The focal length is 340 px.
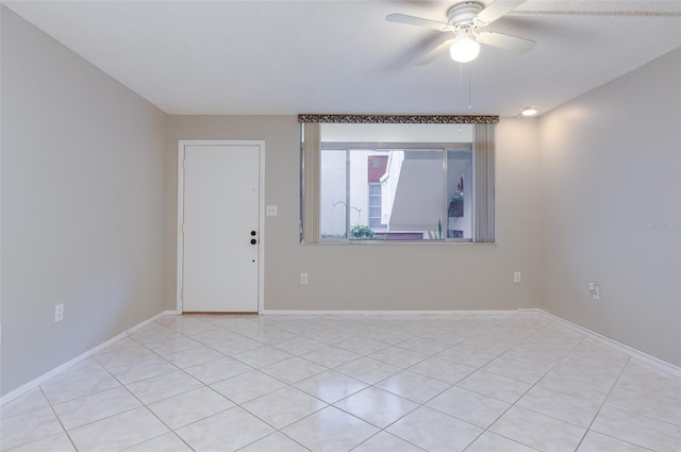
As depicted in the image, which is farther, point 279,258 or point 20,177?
point 279,258

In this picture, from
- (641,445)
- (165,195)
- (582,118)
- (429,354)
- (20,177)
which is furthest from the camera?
(165,195)

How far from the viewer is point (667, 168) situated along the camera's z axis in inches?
97.3

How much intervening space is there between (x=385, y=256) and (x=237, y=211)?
5.97 feet

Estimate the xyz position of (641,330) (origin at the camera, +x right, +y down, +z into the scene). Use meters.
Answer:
(2.38, 0.83, 2.66)

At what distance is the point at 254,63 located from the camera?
2674 mm

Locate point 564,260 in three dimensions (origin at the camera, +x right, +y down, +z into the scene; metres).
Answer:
(2.37, 0.36, 3.55)

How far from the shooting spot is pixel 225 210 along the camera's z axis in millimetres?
3939

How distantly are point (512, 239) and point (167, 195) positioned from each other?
4090 millimetres

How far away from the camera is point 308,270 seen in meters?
3.95

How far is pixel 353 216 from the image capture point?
4078mm

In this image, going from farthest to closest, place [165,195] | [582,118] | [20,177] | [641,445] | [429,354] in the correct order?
[165,195], [582,118], [429,354], [20,177], [641,445]

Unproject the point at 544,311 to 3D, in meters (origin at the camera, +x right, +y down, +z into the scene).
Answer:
(2.36, 0.99, 3.89)

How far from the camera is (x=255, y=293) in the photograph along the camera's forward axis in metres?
3.93

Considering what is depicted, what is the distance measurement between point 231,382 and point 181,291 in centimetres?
205

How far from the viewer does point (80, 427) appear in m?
1.73

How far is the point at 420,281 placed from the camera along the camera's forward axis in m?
3.96

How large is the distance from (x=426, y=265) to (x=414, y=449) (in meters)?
2.56

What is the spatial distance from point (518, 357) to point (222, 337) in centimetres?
256

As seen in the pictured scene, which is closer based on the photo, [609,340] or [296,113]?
[609,340]

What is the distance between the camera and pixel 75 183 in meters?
2.53

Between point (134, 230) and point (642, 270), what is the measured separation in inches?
177

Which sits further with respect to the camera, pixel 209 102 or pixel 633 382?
pixel 209 102
